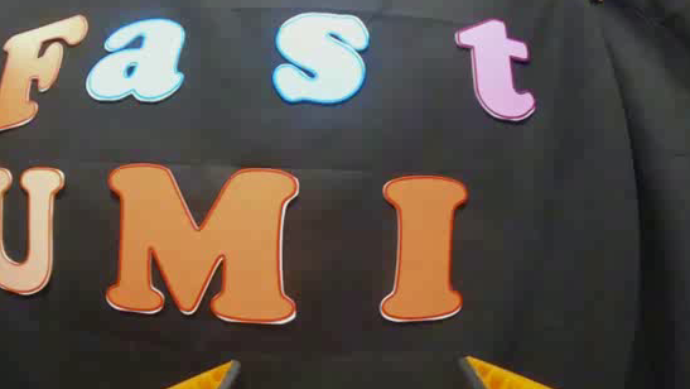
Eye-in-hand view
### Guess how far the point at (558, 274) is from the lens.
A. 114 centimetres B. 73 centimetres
B

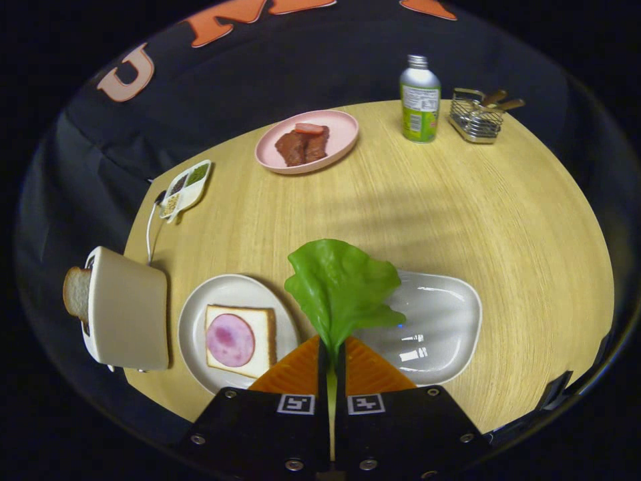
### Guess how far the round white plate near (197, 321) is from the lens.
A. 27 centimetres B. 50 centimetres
A

